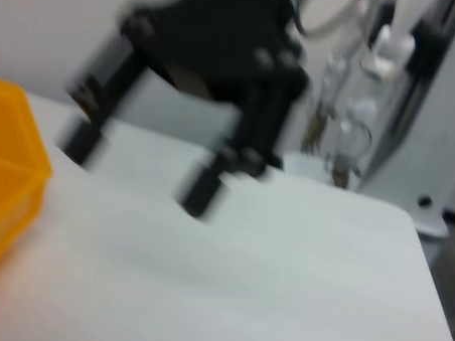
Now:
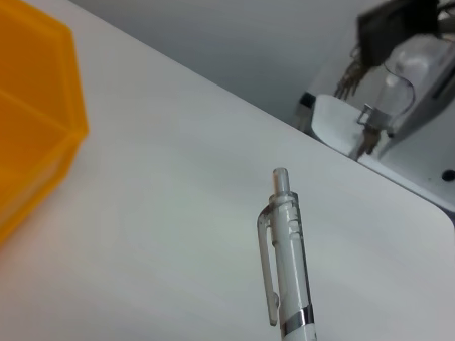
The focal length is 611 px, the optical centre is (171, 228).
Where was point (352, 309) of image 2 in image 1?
[320, 293]
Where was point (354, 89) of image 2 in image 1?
[317, 142]
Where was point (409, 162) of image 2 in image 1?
[383, 197]
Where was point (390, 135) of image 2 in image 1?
[356, 173]
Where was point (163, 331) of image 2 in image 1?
[145, 327]
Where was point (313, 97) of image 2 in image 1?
[282, 158]
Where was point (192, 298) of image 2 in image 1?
[169, 300]
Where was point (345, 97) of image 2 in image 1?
[311, 151]
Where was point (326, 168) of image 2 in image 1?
[281, 187]
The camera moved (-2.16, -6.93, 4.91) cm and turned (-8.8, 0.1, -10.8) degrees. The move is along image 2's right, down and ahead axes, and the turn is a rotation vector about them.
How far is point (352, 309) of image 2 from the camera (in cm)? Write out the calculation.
In image 1: (320, 293)
Lens distortion: small
Corrected for the turn = (320, 293) rotated by (8.8, -0.1, 10.8) degrees = (312, 226)
Shift in y = 226 − 309 = -83 px
Pixels from centre = 226 − 228 = -2 px
Depth = (focal length × move down − pixels from centre × move ahead) ÷ shift = (611 × (-6.93) − (-2) × 4.91) ÷ (-83) = (-4234.23 − (-9.82)) ÷ (-83) = -4224.41 ÷ (-83) = 50.9 cm
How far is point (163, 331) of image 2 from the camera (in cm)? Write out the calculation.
In image 1: (145, 327)
Lens distortion: small
Corrected for the turn = (145, 327) rotated by (8.8, -0.1, 10.8) degrees = (135, 226)
Shift in y = 226 − 331 = -105 px
Pixels from centre = 226 − 228 = -2 px
Depth = (focal length × move down − pixels from centre × move ahead) ÷ shift = (611 × (-6.93) − (-2) × 4.91) ÷ (-105) = (-4234.23 − (-9.82)) ÷ (-105) = -4224.41 ÷ (-105) = 40.2 cm
